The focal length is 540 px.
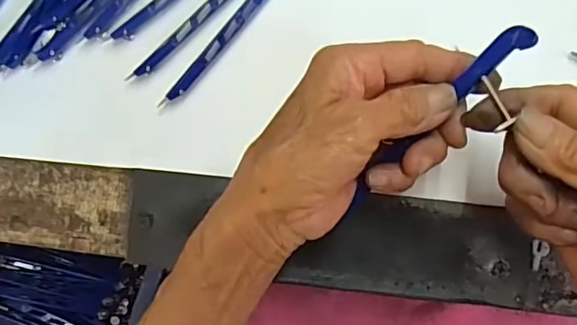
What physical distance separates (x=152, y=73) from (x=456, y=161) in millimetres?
175

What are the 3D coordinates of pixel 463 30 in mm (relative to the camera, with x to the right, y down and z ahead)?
(99, -75, 308)

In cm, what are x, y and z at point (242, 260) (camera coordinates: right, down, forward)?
(-1.9, 4.1, 22.7)

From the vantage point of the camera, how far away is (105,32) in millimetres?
310

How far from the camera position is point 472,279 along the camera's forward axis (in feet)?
0.94

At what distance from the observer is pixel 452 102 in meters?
0.24

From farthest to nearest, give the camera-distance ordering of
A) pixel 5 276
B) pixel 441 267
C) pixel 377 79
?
pixel 5 276, pixel 441 267, pixel 377 79

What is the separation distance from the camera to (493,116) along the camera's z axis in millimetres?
237

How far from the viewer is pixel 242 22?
30.6 centimetres

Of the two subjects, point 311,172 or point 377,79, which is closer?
point 311,172

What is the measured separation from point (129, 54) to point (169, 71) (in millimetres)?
27

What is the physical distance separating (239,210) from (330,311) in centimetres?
15.3

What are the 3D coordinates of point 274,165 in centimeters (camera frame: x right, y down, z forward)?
(-0.5, 0.1, 21.3)

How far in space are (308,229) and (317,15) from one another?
5.45 inches

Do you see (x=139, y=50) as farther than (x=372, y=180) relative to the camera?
Yes

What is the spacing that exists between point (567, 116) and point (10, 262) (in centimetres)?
37.7

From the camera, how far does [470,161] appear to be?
0.961ft

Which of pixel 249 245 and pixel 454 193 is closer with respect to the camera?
pixel 249 245

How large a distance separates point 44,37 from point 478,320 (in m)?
0.32

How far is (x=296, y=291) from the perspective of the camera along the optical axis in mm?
346

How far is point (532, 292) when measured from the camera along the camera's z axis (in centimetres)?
29.4

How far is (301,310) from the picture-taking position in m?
0.35

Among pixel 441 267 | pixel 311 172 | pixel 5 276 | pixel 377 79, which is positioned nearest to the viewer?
pixel 311 172
